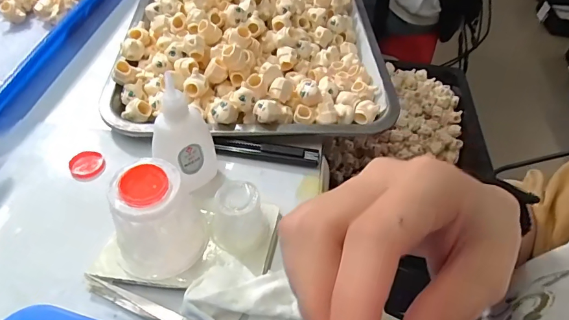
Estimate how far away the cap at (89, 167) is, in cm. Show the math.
Edges: (68, 165), (105, 165)
Actual size ≈ 2.9 cm
Apparent size = 105 - 68 = 37 px
Focal length ≈ 380 px
Distance from the camera = focal length · actual size / apparent size = 380 · 2.9 / 37 = 29.8 cm
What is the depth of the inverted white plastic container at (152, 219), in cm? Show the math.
Edges: (158, 158), (158, 279)
Actual size ≈ 7.3 cm
Apparent size = 279 - 158 = 121 px
Distance from the camera = focal length · actual size / apparent size = 380 · 7.3 / 121 = 22.9 cm
